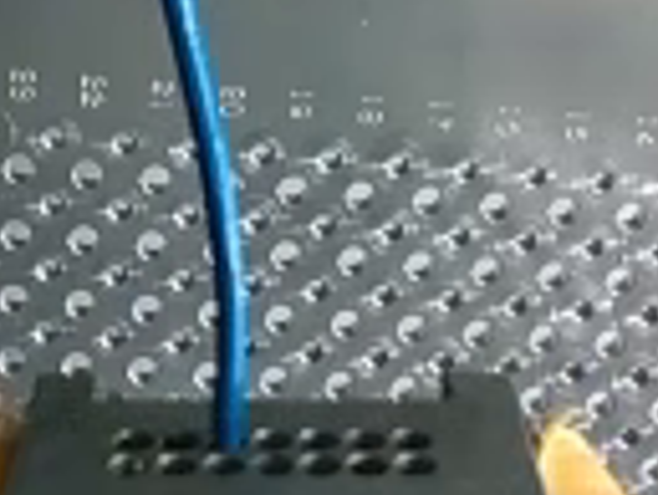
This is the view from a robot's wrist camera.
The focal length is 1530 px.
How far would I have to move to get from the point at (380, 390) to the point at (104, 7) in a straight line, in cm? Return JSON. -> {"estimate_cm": 14.2}
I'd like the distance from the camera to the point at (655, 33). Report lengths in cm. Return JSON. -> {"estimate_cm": 44.0}
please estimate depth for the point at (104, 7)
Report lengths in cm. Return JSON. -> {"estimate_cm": 42.8}
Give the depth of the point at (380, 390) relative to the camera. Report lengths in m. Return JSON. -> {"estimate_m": 0.469}
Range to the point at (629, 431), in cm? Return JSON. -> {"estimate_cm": 47.7}
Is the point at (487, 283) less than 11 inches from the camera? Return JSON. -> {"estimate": false}
